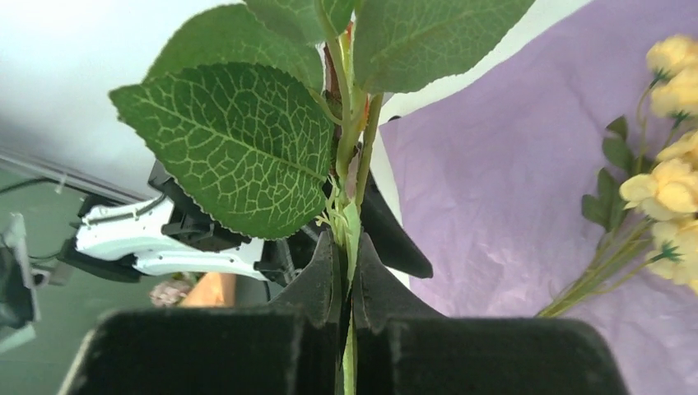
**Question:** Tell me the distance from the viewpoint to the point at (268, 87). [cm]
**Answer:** 8 centimeters

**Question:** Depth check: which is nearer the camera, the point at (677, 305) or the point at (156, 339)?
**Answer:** the point at (156, 339)

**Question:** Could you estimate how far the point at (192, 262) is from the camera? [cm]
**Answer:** 50 centimeters

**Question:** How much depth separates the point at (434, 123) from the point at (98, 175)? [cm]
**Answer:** 13 centimeters

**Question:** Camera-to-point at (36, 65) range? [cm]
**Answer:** 54 centimeters

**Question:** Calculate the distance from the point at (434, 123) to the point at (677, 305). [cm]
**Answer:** 37 centimeters

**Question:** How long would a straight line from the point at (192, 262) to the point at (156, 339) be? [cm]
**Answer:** 52 centimeters

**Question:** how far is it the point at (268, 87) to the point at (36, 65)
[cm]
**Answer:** 67 centimeters

